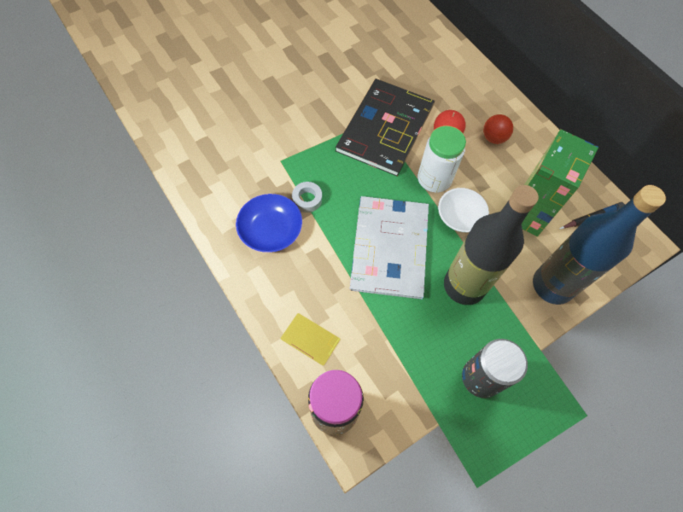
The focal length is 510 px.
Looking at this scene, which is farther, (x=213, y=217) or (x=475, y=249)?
(x=213, y=217)

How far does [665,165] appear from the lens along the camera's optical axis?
102.8 cm

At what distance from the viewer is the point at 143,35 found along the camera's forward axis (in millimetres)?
1122

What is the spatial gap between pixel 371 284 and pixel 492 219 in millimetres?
263

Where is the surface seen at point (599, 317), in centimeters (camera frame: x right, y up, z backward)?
(84.5, -20.0, -167.7)

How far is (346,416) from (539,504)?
3.507 feet

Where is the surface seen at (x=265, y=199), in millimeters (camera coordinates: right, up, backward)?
(-140, 104, -937)

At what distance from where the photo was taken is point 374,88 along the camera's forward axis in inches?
41.69

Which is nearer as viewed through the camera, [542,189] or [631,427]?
[542,189]

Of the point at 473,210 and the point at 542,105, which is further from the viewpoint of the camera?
the point at 542,105

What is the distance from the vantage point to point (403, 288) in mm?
883

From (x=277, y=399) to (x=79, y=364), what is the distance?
2.032ft

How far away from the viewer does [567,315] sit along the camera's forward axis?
0.881 meters

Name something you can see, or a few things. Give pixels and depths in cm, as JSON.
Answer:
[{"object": "can", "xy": [494, 369], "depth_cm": 71.6}, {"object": "bottle", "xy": [489, 249], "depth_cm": 70.5}, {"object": "jar", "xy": [441, 159], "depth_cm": 87.9}, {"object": "marker", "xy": [580, 219], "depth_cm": 94.3}]

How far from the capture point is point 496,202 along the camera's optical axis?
38.18 inches

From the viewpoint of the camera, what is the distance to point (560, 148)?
0.816m

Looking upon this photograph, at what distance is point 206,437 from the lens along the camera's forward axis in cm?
149.4

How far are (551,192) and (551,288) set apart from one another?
15.7cm
